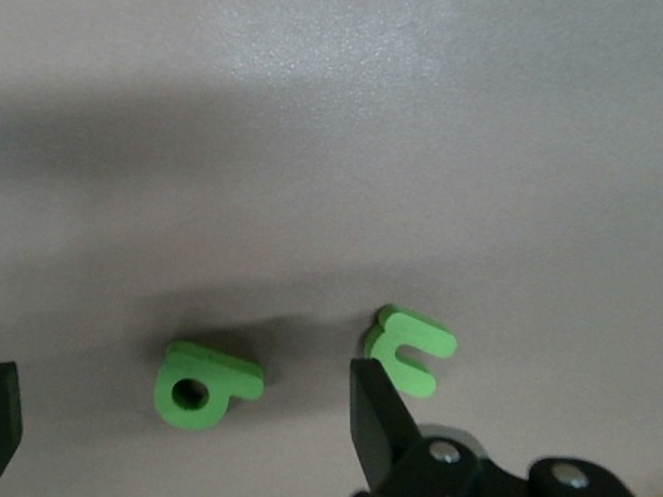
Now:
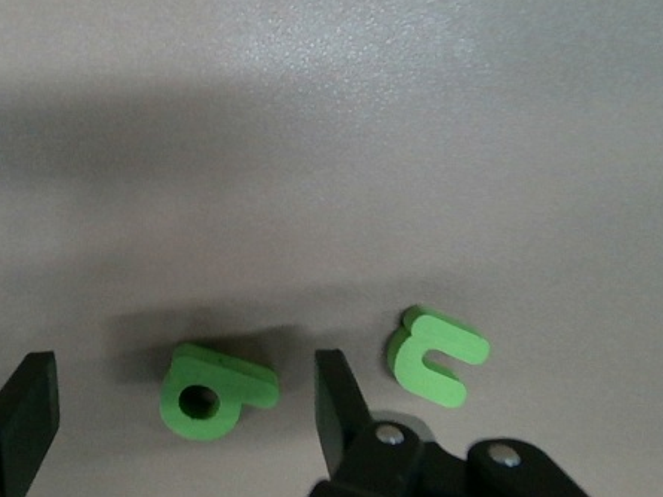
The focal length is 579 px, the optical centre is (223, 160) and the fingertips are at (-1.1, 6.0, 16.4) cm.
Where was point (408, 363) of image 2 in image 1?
[383, 357]
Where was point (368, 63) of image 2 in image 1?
[344, 82]
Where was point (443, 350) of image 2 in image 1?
[414, 345]
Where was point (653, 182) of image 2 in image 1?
[606, 189]
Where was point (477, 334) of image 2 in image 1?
[446, 330]
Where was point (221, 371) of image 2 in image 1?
[210, 366]
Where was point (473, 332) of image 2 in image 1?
[442, 329]
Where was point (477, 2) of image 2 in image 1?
[443, 26]
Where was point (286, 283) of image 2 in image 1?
[271, 283]
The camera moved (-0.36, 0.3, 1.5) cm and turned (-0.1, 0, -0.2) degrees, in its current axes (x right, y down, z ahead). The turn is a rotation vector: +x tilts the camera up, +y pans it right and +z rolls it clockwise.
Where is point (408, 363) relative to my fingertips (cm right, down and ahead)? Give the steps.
Same point in image 1: (383, 357)
Lens distortion: small
Corrected for the turn = (383, 357) rotated by (0.1, 0, 0.2) degrees = (382, 356)
Disparity in x = 382 - 408 = -26 px
Pixels from centre = 382 - 223 = 159 px
Depth = (focal length × move right - pixels from centre × move ahead) / disparity = (579 × (-0.36) - 159 × 1.5) / (-26) = (-208.44 - 238.5) / (-26) = -446.94 / (-26) = 17.2 cm
Right of the camera = (x - centre x) × depth / focal length = (408 - 223) × 17.2 / 579 = 5.5 cm
Down from the camera = (y - centre y) × depth / focal length = (363 - 160) × 17.2 / 579 = 6.0 cm
Offset = (right, down, depth) - fingertips = (5.5, 6.0, 17.2) - (-1.1, 6.0, 16.4) = (6.6, 0.0, 0.8) cm
Would closing now pinch that exact spot? no
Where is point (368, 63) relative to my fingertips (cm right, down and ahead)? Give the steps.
Same point in image 1: (344, 82)
Lens distortion: small
Corrected for the turn = (344, 82) rotated by (0.1, 0, 0.2) degrees = (344, 81)
Disparity in x = 344 - 368 = -24 px
Pixels from centre = 344 - 223 = 121 px
Depth = (focal length × move right - pixels from centre × move ahead) / disparity = (579 × (-0.36) - 121 × 1.5) / (-24) = (-208.44 - 181.5) / (-24) = -389.94 / (-24) = 16.2 cm
Right of the camera = (x - centre x) × depth / focal length = (368 - 223) × 16.2 / 579 = 4.1 cm
Down from the camera = (y - centre y) × depth / focal length = (63 - 160) × 16.2 / 579 = -2.7 cm
Offset = (right, down, depth) - fingertips = (4.1, -2.7, 16.2) - (-1.1, 6.0, 16.4) = (5.2, -8.7, -0.2) cm
Would closing now pinch that exact spot? no
